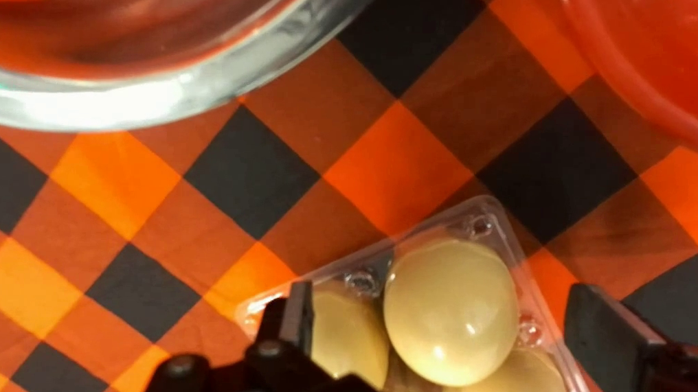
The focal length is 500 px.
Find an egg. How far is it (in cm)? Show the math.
Pixel: (451, 313)
Edges: (451, 237), (451, 386)
Apparent size = 386 - 237 = 149 px
True size ≈ 4.7 cm
Depth = focal length * true size / apparent size = 500 * 4.7 / 149 = 15.8 cm
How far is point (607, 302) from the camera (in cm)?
14.3
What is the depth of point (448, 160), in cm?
18.6
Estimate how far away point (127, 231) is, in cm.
21.6
